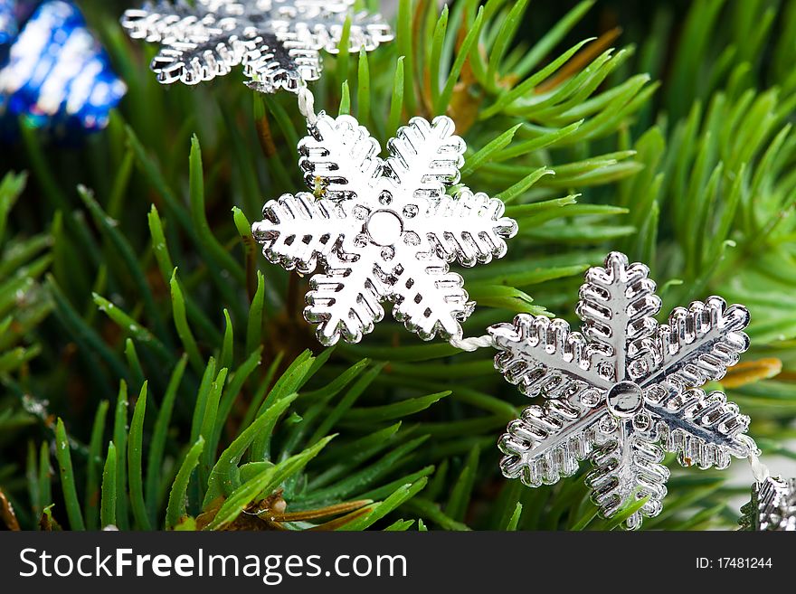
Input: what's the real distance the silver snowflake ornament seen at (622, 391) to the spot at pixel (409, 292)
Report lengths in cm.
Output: 3 centimetres
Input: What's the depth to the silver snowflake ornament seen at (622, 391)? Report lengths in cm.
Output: 14 centimetres
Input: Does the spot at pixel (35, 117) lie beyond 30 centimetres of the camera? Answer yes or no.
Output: No
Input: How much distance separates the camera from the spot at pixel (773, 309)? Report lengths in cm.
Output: 16 centimetres
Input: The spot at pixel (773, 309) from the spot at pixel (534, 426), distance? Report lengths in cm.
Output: 4 centimetres
